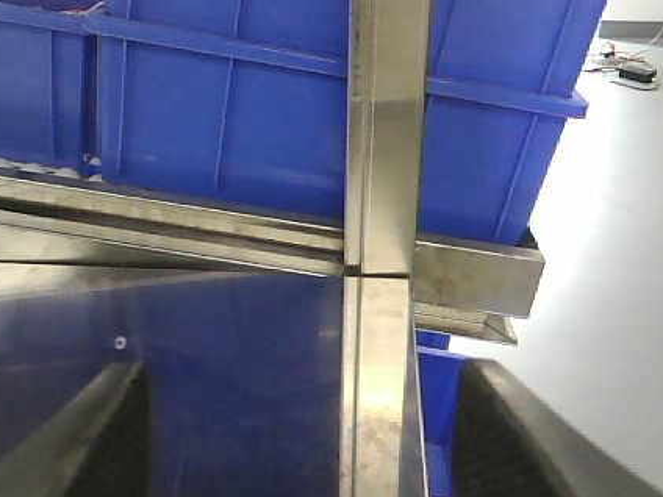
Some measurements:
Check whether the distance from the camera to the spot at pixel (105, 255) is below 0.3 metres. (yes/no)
no
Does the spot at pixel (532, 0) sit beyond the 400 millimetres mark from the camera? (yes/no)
yes
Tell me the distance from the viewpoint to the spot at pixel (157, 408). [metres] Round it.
It's 0.54 metres away.
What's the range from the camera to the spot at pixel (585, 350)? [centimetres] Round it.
The depth is 208 centimetres.
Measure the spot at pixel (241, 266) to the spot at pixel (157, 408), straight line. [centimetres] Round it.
About 22 centimetres apart.
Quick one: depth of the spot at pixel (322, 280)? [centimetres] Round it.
It's about 70 centimetres away.
